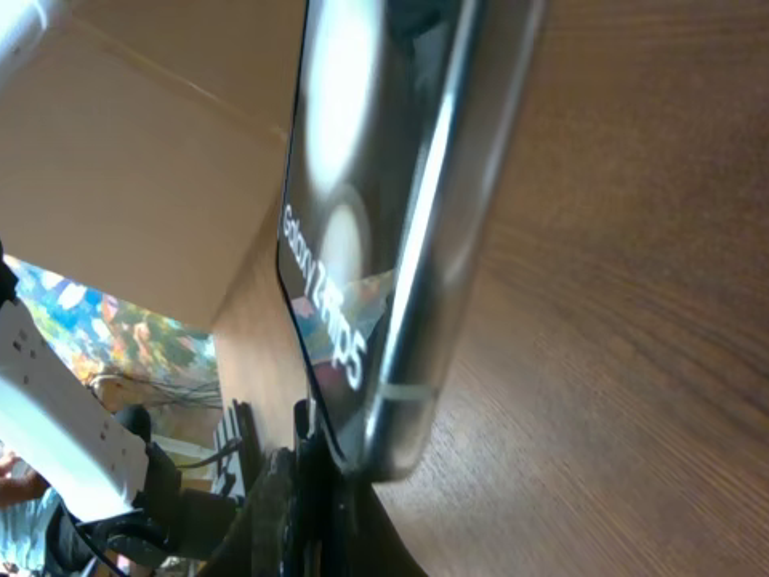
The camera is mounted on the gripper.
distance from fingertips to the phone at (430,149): 7 cm
